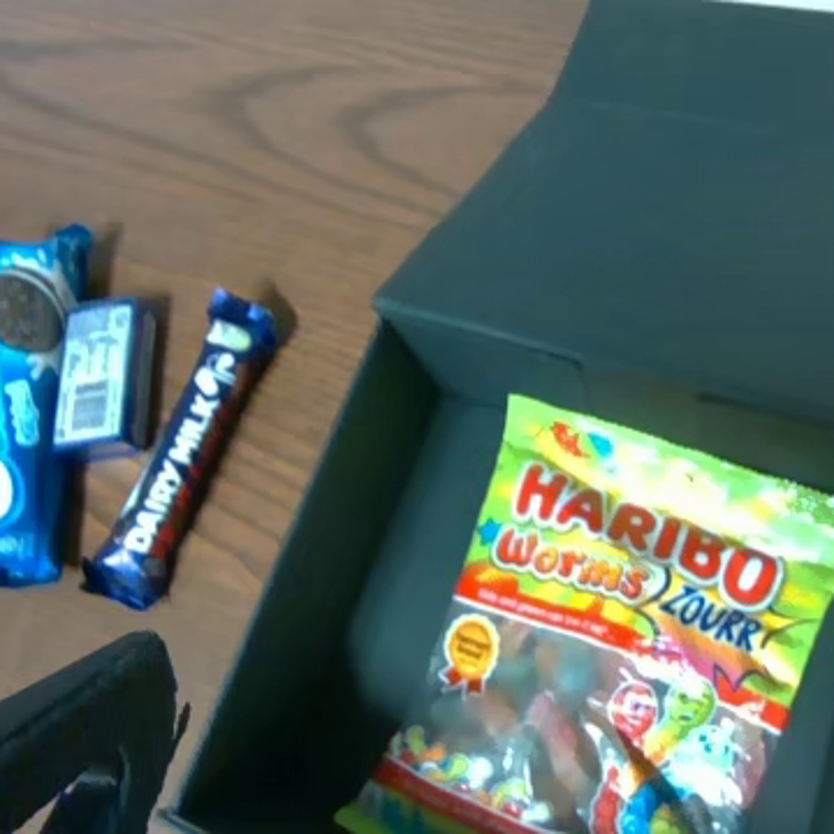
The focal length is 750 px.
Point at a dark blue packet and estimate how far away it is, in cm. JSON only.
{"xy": [130, 568], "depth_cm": 32.2}
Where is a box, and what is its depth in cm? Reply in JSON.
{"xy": [686, 276], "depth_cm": 28.1}
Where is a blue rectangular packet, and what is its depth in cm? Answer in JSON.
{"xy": [8, 483], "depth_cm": 33.7}
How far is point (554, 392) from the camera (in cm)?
29.2
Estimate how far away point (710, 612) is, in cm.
27.6
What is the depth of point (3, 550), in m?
0.333
